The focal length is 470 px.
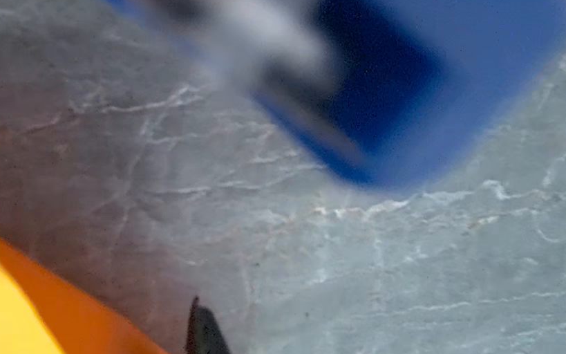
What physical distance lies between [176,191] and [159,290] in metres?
0.03

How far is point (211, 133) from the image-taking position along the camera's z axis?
0.10m

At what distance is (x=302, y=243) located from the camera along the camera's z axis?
0.14 metres

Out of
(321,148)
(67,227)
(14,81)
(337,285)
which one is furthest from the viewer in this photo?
(337,285)

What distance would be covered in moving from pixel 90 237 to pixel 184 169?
1.02 inches

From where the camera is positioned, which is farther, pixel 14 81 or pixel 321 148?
pixel 321 148

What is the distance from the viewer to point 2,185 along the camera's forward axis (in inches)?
3.37

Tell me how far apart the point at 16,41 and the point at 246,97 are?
0.05m

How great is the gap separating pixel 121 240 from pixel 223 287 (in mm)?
34

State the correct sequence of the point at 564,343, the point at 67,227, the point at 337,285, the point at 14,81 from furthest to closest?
the point at 564,343, the point at 337,285, the point at 67,227, the point at 14,81

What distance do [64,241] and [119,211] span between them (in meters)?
0.01

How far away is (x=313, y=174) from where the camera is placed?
12.3 centimetres

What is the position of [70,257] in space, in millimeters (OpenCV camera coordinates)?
(-48, 18, 104)

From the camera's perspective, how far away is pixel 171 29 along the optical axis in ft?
0.28

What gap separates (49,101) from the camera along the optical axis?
3.18 inches

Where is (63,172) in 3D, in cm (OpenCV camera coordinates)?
(-4.5, 0.0, 9.1)

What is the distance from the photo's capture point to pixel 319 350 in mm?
166

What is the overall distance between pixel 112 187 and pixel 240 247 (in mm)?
40

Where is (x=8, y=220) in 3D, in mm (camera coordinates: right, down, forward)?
(-57, 10, 91)

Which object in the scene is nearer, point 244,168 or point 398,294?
point 244,168

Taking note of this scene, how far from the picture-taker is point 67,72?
79 millimetres

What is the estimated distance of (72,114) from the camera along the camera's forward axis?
8.4 centimetres

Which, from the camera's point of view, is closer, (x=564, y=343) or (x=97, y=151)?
(x=97, y=151)
